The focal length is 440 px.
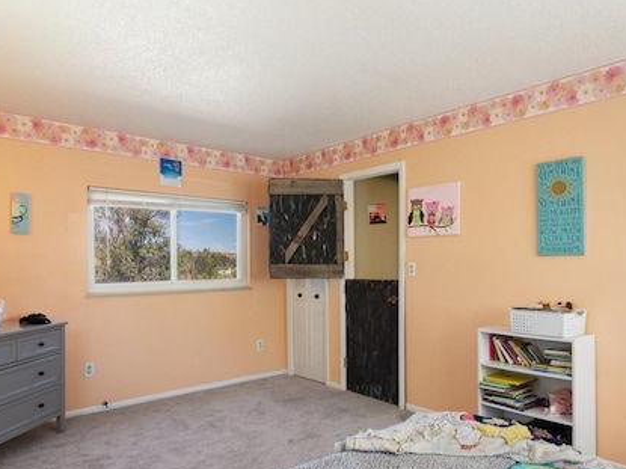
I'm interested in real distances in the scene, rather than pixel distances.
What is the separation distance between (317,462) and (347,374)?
2804 millimetres

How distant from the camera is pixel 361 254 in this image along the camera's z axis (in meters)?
4.54

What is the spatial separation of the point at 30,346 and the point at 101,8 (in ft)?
7.68

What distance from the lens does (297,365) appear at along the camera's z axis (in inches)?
198

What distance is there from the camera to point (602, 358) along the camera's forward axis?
245 cm

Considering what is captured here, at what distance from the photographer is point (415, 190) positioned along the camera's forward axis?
3689 millimetres

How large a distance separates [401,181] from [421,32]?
1.63m

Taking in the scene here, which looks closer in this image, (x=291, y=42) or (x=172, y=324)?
(x=291, y=42)

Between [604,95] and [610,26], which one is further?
[604,95]

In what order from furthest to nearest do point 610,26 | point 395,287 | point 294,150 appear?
point 294,150
point 395,287
point 610,26

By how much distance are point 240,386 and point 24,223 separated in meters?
2.37

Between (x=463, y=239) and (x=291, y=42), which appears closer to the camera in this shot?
(x=291, y=42)

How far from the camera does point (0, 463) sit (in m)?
3.01

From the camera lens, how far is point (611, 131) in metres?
2.48

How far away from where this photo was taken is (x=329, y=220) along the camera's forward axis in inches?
176

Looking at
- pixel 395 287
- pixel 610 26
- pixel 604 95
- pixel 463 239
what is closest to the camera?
pixel 610 26

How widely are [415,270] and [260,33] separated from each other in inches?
85.3

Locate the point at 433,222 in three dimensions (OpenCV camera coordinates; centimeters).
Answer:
(99, -10, 353)

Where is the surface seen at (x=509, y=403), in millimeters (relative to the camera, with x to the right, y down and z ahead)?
(1237, 1065, 2604)

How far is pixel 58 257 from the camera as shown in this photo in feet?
13.0

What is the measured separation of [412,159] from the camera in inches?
147

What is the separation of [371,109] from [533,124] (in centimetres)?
118

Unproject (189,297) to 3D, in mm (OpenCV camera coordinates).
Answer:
(-1199, 641, 4570)
